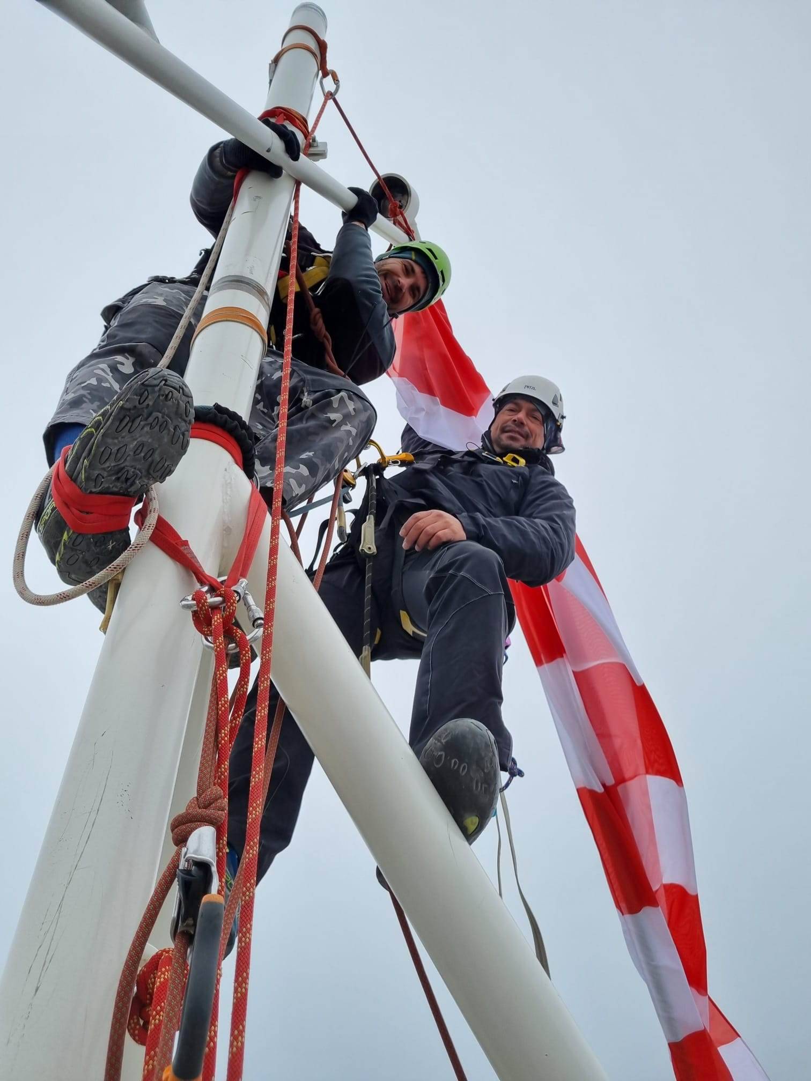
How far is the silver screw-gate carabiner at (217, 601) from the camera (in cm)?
144.8
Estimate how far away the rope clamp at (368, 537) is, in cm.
274.2
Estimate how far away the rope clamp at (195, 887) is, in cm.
98.2
